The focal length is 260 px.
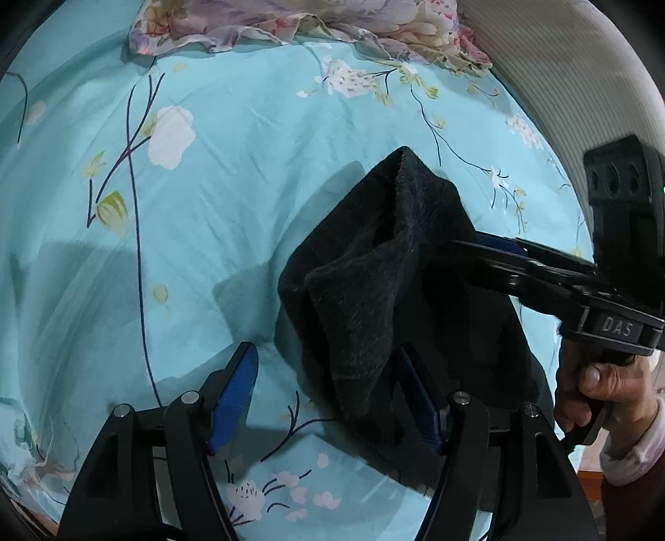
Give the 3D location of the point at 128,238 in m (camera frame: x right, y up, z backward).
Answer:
(-0.095, 0.019, -0.093)

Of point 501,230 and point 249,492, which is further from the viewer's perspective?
point 501,230

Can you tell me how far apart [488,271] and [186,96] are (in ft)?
0.662

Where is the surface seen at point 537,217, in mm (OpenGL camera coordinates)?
(291, 86, -263)

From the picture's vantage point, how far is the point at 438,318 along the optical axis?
0.159 m

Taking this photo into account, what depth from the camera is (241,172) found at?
12.6 cm

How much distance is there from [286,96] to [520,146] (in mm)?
340

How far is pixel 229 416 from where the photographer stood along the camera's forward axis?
0.254 feet

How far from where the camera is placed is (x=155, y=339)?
0.319 feet

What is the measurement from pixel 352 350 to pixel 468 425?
0.166 feet

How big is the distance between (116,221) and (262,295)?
0.086 meters

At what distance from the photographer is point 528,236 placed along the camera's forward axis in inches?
9.91

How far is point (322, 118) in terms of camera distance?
0.493 ft

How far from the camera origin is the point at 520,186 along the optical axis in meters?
0.251

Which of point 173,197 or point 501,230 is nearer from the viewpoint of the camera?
point 173,197

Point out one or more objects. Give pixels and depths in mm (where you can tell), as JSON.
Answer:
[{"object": "black pants", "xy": [390, 291]}, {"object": "turquoise floral bedsheet", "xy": [207, 187], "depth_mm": 116}, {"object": "purple flowered pillow", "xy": [290, 21]}]

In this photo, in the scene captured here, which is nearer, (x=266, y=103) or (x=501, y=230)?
(x=266, y=103)

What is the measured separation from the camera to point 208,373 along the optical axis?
0.354ft
